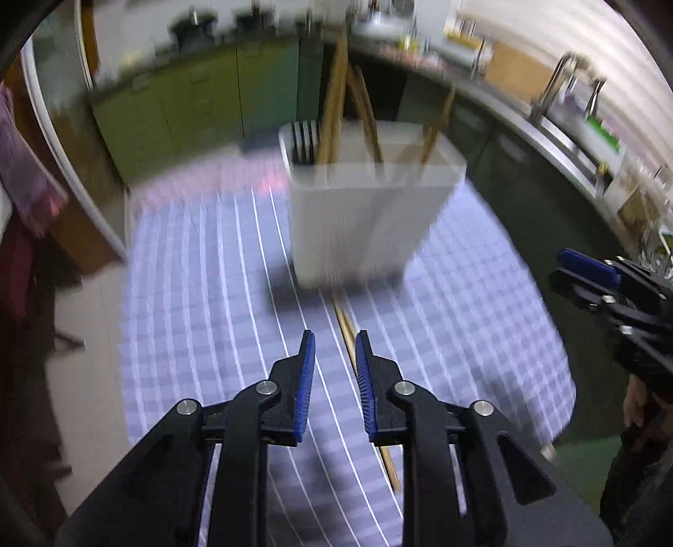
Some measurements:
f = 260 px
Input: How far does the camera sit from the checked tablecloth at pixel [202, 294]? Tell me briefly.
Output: Maybe 27.9 centimeters.
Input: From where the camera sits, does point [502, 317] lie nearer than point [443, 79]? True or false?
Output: true
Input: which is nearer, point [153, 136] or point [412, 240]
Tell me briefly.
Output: The nearer one is point [412, 240].
